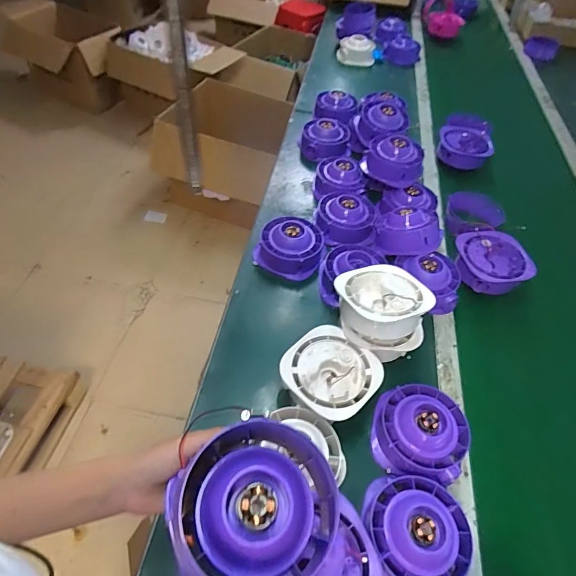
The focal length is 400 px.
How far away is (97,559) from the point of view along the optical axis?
3.755 ft

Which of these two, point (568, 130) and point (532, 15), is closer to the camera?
point (568, 130)

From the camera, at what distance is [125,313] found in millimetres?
1649

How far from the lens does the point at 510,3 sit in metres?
1.832

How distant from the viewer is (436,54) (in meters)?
1.611

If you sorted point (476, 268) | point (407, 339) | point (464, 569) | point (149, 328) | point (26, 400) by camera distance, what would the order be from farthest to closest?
point (149, 328) > point (26, 400) > point (476, 268) > point (407, 339) > point (464, 569)

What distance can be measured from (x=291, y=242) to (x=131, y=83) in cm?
214.9

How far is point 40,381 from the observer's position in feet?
4.169

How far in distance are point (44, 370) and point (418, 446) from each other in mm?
1206

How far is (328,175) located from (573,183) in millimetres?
677

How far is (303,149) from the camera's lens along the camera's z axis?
106.4cm

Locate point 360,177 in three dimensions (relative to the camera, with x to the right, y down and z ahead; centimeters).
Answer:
(17.2, -26.4, 95.7)

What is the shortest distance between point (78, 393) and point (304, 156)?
104.2 cm

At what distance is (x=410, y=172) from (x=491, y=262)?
0.266 meters

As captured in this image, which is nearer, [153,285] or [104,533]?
[104,533]

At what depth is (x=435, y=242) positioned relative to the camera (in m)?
0.801

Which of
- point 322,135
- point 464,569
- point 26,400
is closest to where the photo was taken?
point 464,569

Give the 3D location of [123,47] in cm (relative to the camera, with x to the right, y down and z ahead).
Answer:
(-94.2, -137.4, 229.6)

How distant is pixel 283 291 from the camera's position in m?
0.808

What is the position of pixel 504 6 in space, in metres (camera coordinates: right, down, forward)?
(1.000, -1.300, 1.855)

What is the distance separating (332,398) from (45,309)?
1.565 metres

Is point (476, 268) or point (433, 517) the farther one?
point (476, 268)

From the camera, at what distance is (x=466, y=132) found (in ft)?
3.630
